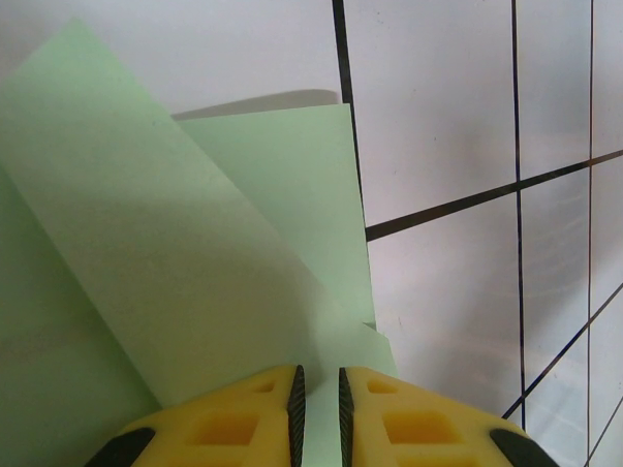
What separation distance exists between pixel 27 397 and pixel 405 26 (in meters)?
0.123

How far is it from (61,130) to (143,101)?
1.4 cm

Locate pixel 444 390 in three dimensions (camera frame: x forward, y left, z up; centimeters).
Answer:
(14.4, -4.7, -5.6)

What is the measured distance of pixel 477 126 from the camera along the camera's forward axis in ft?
0.483

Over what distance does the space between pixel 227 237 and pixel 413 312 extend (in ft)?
0.231

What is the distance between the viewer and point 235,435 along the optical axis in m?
0.071

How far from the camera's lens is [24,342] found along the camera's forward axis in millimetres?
62

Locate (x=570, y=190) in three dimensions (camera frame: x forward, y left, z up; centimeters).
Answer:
(21.7, -14.0, 2.3)

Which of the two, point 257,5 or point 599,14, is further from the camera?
point 599,14

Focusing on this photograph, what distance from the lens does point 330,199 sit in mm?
102

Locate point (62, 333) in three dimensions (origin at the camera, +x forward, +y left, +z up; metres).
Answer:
(0.065, 0.040, -0.016)

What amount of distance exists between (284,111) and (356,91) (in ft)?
0.081

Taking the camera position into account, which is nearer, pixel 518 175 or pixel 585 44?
pixel 518 175

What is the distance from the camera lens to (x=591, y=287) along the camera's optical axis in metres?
0.252

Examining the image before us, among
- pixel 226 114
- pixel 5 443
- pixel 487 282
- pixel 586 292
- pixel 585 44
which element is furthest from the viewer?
pixel 586 292

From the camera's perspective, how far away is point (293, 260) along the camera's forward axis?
0.095m

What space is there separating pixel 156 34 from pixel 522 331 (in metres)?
0.186

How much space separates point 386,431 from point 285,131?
0.063 meters

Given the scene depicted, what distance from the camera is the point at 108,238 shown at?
0.227 feet

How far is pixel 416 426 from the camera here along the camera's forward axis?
70 millimetres

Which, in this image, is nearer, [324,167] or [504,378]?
[324,167]

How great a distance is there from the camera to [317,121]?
0.097 metres

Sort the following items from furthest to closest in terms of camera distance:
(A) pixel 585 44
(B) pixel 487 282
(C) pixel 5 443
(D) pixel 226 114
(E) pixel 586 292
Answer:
(E) pixel 586 292 → (A) pixel 585 44 → (B) pixel 487 282 → (D) pixel 226 114 → (C) pixel 5 443
